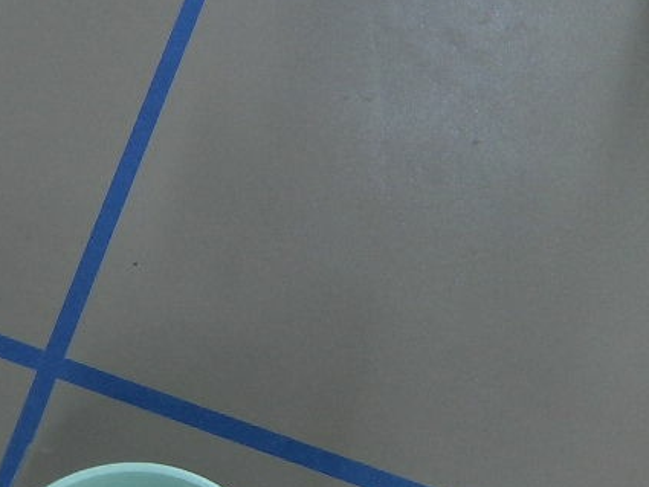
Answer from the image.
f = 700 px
> Check whether the distance from the camera to the surface at (51, 220) is below 22 cm. (Y/N)
N
> Does the gap between the lens and the surface at (220, 312) exceed 70 cm? (Y/N)
N
> Looking at this photo, what's the depth of the surface at (281, 416), in cm?
32.5 cm
